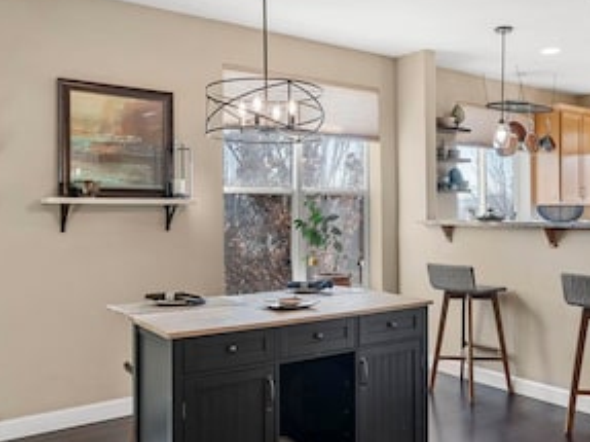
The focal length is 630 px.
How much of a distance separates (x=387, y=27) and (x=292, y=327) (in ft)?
9.80

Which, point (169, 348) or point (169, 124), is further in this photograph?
point (169, 124)

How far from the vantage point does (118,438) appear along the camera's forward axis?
3.84m

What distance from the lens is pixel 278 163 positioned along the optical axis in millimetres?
5050

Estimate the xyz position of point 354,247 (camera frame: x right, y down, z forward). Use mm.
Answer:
(536, 229, 5518)

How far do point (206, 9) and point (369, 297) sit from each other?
2428 millimetres

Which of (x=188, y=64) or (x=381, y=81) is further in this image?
(x=381, y=81)

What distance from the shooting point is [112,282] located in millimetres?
4219

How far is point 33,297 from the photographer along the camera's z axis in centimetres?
395

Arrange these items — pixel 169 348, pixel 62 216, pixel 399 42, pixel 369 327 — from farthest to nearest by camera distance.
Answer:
pixel 399 42
pixel 62 216
pixel 369 327
pixel 169 348

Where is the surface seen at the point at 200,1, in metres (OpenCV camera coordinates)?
(-0.60, -1.43, 4.16)

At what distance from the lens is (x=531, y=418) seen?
393 cm

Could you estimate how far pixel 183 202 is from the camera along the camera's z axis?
4.31 m

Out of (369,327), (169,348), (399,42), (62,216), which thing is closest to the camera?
(169,348)

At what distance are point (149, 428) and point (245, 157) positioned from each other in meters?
2.71

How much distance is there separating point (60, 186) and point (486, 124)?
4.15m

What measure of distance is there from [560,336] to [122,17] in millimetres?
3628

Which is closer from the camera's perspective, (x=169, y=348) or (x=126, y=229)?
(x=169, y=348)

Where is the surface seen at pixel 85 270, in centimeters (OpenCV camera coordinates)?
(-129, 30, 412)

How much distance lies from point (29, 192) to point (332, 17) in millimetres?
2290

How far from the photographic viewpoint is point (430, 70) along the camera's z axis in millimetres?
5417

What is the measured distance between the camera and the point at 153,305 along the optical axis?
2.86 meters

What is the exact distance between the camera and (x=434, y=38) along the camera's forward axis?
4954 mm
